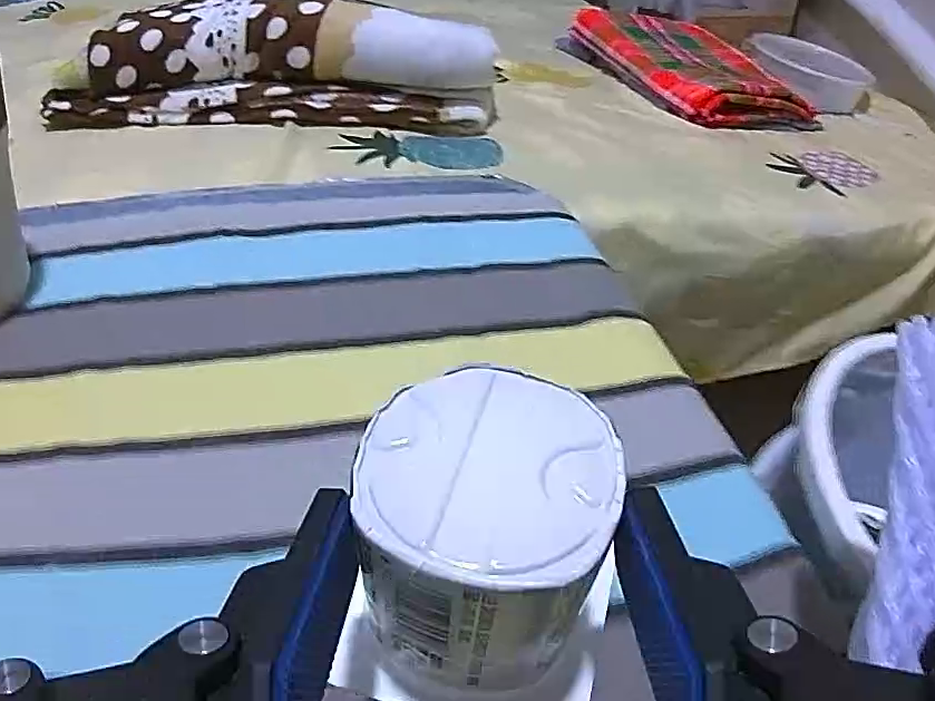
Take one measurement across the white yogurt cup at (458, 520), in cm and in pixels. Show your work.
Real size ≈ 4.2 cm
Edge pixels: (352, 485), (598, 567)
Size in the image = √((598 - 352)² + (567 - 485)²) = 259 px
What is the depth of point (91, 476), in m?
0.233
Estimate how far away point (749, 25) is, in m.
1.201
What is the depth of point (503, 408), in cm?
12.4
